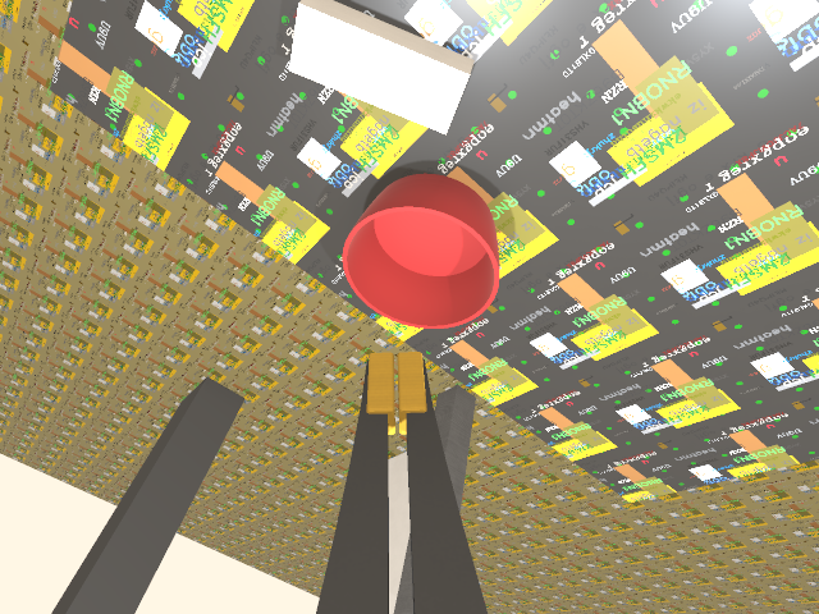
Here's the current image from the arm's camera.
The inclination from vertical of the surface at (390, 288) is 8°.
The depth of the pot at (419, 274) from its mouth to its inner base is 7 centimeters.
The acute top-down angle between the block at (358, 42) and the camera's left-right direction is 18°.
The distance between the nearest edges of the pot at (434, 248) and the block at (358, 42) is 5 centimeters.
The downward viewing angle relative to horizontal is 44°.
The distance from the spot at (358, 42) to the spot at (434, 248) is 22 centimeters.
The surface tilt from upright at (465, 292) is 9°.
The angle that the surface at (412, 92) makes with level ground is 0°.
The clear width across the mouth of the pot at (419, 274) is 14 centimeters.
